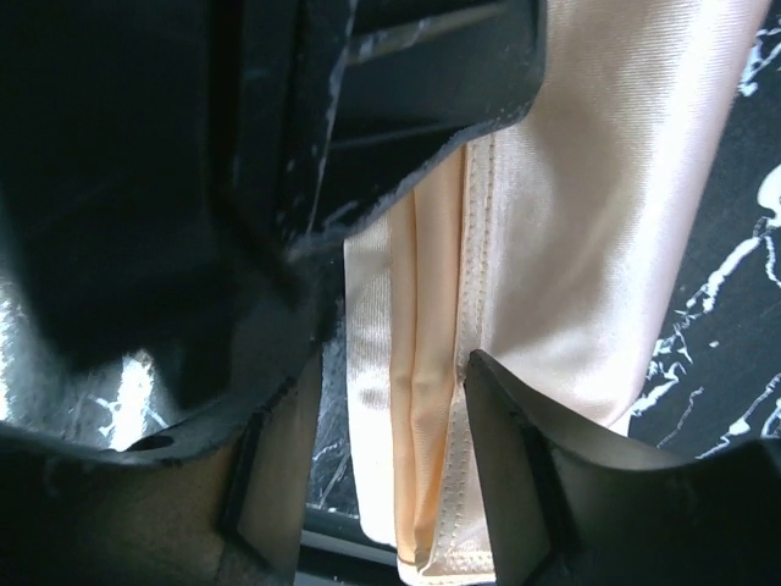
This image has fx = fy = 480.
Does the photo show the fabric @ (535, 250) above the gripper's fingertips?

yep

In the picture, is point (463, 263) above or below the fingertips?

above

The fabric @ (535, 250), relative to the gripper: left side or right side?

right

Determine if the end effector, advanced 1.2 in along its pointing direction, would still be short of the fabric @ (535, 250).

nope

